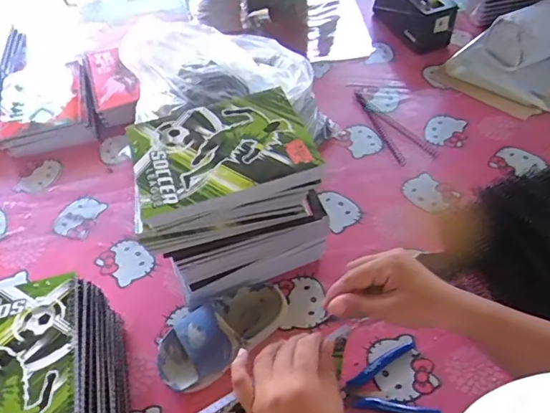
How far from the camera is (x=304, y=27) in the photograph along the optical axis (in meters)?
1.14

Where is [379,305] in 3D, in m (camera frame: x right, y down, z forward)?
(0.094, 0.088, 0.422)

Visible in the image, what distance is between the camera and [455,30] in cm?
102.0

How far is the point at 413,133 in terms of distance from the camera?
83.5 cm

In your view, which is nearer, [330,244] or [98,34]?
[330,244]

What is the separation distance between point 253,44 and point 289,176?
343mm

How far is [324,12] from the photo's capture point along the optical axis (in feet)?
3.73

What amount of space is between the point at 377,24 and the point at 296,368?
2.808 ft

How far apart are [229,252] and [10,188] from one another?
0.46m

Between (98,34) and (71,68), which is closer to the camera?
(71,68)

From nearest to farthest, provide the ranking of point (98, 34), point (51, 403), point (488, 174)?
point (51, 403)
point (488, 174)
point (98, 34)

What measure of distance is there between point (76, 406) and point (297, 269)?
0.33m

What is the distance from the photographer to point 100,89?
2.970 feet

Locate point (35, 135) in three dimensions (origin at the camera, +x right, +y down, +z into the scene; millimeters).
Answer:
(-431, -127, 851)

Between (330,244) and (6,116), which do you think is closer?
(330,244)

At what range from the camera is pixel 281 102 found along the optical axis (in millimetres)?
577

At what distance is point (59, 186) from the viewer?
0.81 metres

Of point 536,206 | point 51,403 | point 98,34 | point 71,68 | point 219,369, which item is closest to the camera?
point 51,403

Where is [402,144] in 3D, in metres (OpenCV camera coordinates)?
(0.221, -0.107, 0.817)

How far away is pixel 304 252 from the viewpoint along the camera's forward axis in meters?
0.65

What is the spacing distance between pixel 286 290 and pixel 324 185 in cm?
19.7

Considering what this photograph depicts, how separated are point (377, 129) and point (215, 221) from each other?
0.42 meters

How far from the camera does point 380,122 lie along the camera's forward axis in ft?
2.80
